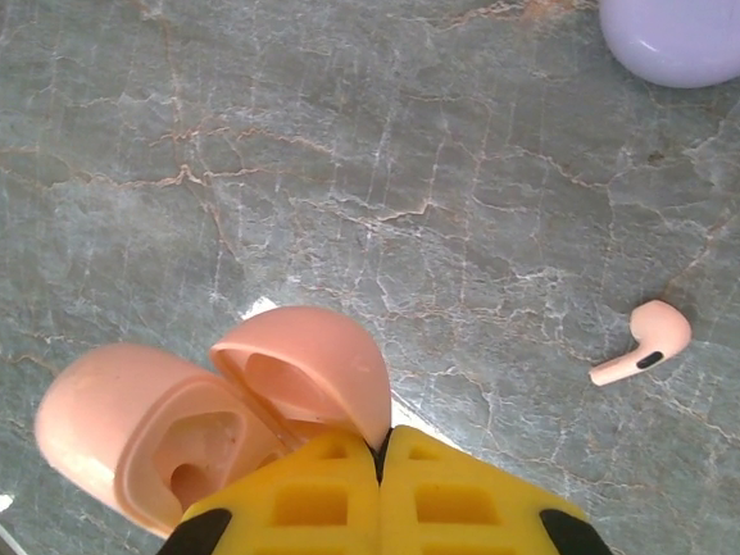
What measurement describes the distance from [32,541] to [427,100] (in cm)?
31.2

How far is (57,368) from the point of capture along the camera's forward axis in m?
0.257

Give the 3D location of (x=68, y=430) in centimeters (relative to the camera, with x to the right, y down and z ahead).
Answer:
(-4.1, 2.1, 6.9)

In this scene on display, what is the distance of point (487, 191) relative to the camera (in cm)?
16.5

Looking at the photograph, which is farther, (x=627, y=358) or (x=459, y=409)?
(x=459, y=409)

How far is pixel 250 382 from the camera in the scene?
82 millimetres

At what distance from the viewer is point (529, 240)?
0.162 meters

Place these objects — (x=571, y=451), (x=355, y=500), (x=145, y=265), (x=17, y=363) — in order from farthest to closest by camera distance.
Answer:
(x=17, y=363) > (x=145, y=265) > (x=571, y=451) > (x=355, y=500)

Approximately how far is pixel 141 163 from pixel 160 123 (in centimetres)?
2.0

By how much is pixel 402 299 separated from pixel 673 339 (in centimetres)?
8.6

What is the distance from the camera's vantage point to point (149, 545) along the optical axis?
248 mm

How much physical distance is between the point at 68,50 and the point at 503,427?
24.5cm

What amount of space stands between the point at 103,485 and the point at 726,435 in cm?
16.6

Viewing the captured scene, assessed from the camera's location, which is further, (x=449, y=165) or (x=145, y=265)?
(x=145, y=265)

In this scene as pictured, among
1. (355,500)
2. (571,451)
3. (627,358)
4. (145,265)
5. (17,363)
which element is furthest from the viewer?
(17,363)

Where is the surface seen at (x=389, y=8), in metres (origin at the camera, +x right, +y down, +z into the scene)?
(0.007, -0.093, 0.169)

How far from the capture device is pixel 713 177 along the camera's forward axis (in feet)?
0.462

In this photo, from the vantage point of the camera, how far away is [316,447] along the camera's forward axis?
0.270 feet

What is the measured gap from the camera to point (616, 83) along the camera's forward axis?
147mm

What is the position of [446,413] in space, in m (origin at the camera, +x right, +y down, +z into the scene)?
(0.028, 0.049, 0.181)

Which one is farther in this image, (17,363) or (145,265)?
(17,363)

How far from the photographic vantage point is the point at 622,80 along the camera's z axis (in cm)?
14.6

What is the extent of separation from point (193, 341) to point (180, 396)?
15.9 centimetres
